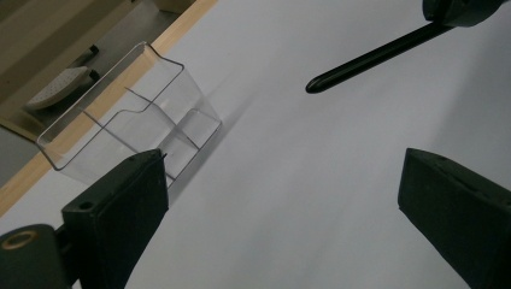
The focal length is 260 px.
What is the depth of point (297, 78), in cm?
30.0
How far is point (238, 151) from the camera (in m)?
0.273
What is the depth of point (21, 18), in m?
1.032
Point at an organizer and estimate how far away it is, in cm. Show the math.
Pixel: (144, 111)
Edges: (82, 181), (192, 78)
Span in the image = √((192 − 82)² + (181 − 78)²) = 151 px
True span ≈ 12.5 cm
Distance = focal length × true span ÷ span in the image = 260 × 12.5 ÷ 151 = 21.5 cm
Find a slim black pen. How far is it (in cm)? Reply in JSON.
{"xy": [353, 68], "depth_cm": 12.0}
